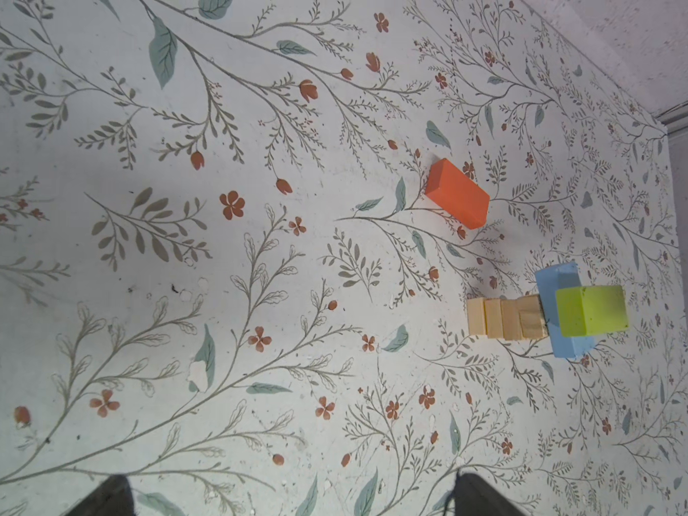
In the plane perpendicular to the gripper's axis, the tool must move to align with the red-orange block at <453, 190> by thirteen centimetres right and four centimetres up.
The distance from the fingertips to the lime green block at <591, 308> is twenty-three centimetres.
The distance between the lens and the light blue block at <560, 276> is twenty-four centimetres.
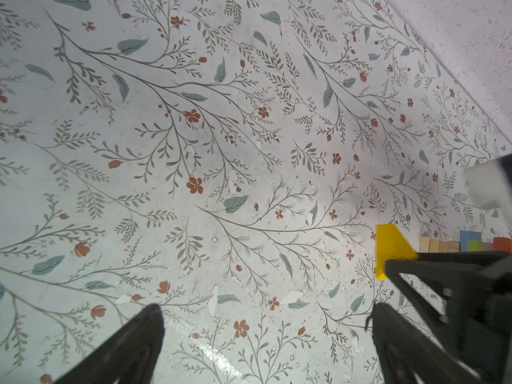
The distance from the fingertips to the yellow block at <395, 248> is nineteen centimetres.
